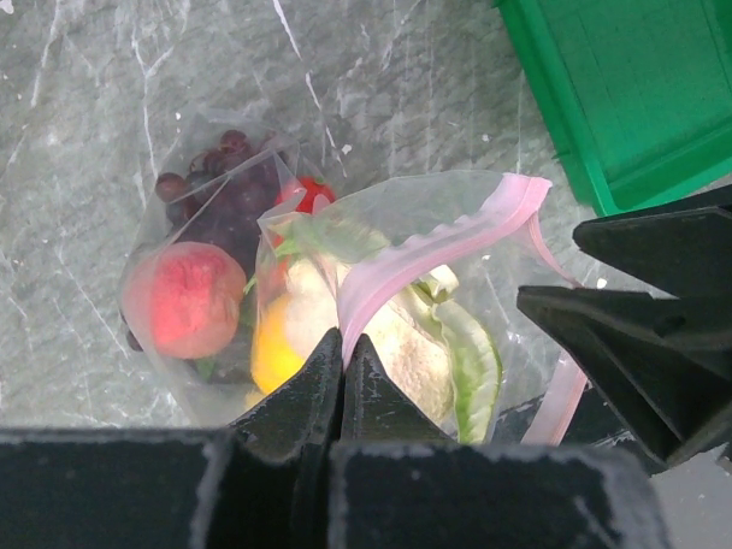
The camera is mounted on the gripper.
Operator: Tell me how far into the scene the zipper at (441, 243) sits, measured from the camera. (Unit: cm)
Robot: 14.5 centimetres or so.
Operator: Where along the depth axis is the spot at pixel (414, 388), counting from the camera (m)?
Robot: The camera is 0.220 metres from the spot at pixel (414, 388).
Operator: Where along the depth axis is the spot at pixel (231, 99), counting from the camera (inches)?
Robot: The camera is 15.5 inches from the spot at pixel (231, 99).
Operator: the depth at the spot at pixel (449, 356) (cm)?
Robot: The spot at pixel (449, 356) sits about 22.3 centimetres away.
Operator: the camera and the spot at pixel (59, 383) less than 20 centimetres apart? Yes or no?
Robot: No
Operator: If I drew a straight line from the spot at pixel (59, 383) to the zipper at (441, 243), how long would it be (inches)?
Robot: Straight line: 15.0 inches.
